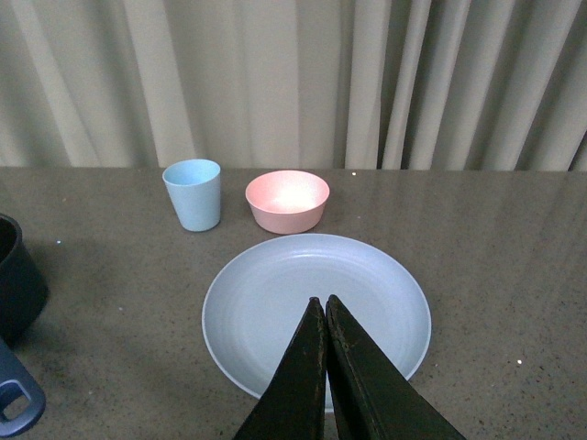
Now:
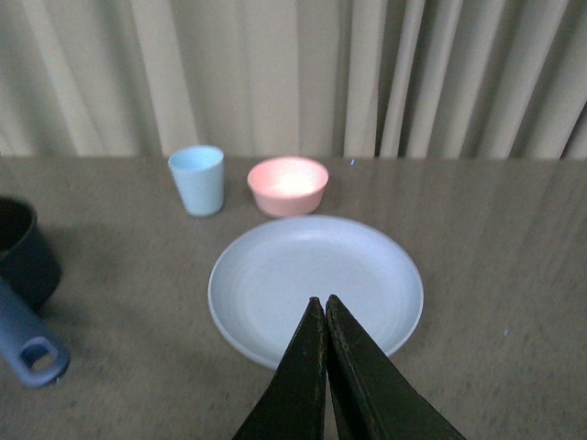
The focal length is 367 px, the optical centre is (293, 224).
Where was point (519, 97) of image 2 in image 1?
[526, 108]
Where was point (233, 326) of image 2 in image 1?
[228, 355]
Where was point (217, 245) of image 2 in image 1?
[213, 263]
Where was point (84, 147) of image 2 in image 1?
[78, 157]
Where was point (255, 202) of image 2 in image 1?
[253, 217]
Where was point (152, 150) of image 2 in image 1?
[148, 161]
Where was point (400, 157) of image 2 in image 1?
[403, 169]
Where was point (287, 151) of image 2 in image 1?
[287, 162]
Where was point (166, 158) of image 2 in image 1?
[162, 169]
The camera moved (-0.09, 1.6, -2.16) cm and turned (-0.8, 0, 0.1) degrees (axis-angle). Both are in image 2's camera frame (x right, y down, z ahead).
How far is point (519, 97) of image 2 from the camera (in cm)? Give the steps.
Match in image 1: (526, 108)
Lens distortion: small
With the camera's turn undone = (526, 108) rotated by (0.8, 0, -0.1) degrees = (527, 102)
Disparity in x = 527 - 519 = 8 px, too small to triangulate
Estimated depth ≈ 62.1 cm
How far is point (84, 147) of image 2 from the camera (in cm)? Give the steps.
Match in image 1: (78, 157)
Lens distortion: small
With the camera's turn undone = (78, 157) rotated by (0.8, 0, -0.1) degrees = (77, 152)
Disparity in x = 77 - 84 = -7 px, too small to triangulate
Estimated depth ≈ 71.4 cm
